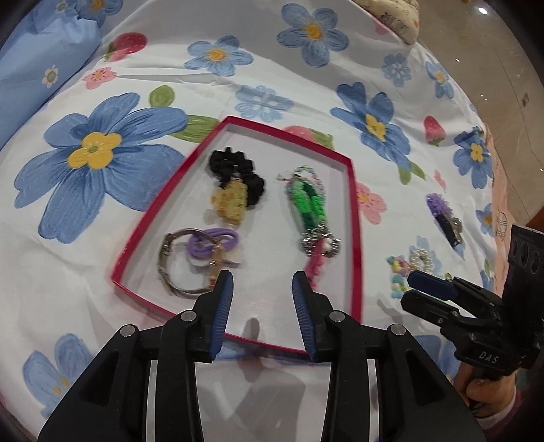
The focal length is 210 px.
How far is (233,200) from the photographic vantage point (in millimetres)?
201

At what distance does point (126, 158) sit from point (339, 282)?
289 mm

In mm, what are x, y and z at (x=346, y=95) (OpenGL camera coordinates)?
(216, 330, -434)

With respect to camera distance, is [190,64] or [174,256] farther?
[190,64]

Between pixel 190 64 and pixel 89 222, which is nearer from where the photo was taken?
pixel 89 222

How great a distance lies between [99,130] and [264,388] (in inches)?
14.70

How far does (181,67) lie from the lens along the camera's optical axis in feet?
1.037

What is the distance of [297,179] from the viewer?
0.260 metres

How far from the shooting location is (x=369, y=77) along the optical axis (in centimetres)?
40.0

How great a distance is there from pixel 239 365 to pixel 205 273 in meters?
0.085

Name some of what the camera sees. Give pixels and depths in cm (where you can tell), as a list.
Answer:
- red-rimmed shallow tray [355, 218]: 23.7 cm
- colourful bead bracelet [398, 272]
- watch [177, 269]: 17.3 cm
- black scrunchie [235, 167]: 24.4 cm
- purple clip [444, 218]
- pearl scrunchie [423, 260]: 26.8 cm

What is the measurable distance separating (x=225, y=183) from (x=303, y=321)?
0.177m

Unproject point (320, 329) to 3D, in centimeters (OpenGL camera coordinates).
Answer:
(2.3, -4.1, -7.3)

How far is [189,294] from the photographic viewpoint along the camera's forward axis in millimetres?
164

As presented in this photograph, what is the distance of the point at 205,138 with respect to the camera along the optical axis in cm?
24.9

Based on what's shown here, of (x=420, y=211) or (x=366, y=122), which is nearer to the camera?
(x=420, y=211)

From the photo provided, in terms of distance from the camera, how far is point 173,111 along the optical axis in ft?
0.912

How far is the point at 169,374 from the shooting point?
1.86 inches
